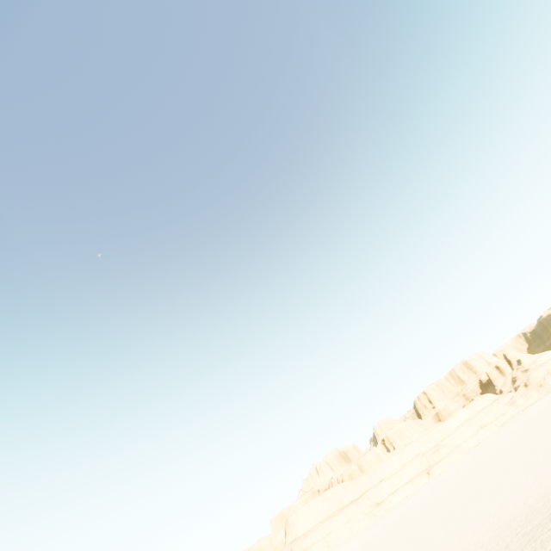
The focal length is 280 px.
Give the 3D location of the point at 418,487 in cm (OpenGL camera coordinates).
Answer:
(3327, -4925, -6394)

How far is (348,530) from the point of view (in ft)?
193

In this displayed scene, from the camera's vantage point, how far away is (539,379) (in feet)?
242

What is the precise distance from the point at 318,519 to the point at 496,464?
4916 centimetres

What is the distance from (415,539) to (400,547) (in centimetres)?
193

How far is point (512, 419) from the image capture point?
63719 mm

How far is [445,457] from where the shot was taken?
217ft

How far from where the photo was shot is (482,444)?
198 feet

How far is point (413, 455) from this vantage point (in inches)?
2879

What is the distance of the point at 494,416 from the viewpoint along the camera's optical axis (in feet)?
242

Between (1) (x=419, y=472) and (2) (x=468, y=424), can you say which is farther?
(2) (x=468, y=424)

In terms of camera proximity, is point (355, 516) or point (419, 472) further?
point (419, 472)

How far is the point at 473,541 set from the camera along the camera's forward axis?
16.5 m

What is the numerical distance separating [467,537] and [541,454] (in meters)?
13.1

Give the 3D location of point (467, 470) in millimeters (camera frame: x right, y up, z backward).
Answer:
(30789, -31343, -44281)

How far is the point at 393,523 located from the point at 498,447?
21.0 metres

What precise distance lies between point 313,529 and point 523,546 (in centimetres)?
6566

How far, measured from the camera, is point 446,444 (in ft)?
232

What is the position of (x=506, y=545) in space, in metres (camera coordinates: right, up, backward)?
(11.32, -13.22, -13.49)

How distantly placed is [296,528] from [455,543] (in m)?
61.7

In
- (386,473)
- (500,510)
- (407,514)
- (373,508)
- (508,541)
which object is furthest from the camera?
(386,473)

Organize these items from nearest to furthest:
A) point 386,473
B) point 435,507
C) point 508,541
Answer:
point 508,541
point 435,507
point 386,473

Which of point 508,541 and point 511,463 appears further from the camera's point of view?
point 511,463
